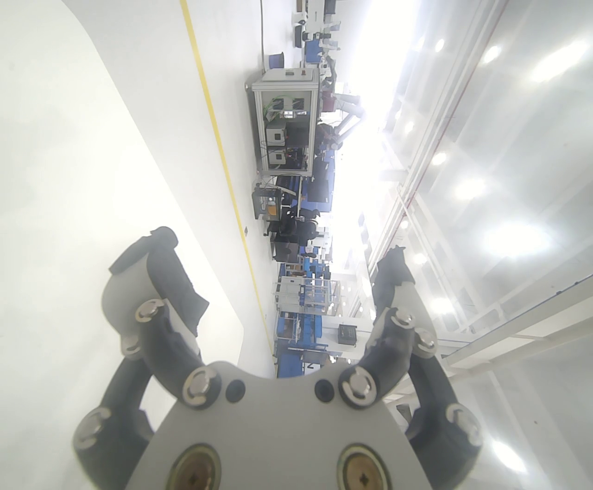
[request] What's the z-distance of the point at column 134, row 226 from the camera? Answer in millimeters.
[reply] 311 mm
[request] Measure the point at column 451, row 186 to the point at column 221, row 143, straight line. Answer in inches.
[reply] 208.9 in
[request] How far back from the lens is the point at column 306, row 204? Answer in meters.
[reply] 3.781 m
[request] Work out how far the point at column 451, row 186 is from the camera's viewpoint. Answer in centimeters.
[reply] 481.6 cm
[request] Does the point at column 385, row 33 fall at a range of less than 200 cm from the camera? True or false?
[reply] False
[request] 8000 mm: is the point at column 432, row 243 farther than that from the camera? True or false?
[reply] False
